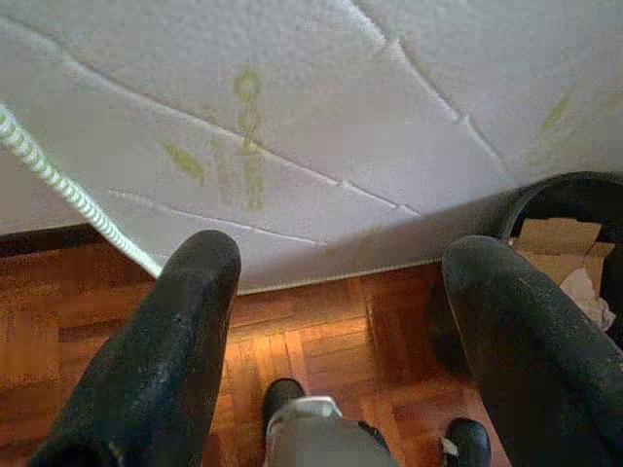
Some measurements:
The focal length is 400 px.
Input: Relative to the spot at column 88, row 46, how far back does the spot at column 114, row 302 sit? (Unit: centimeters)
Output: approximately 48.7 cm
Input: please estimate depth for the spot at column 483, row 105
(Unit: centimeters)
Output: approximately 25.6 cm
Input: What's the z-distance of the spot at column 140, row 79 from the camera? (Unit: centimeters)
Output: approximately 17.7 cm
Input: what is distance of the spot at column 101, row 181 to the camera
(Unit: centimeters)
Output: approximately 24.6 cm
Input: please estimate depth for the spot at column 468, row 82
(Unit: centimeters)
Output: approximately 22.8 cm
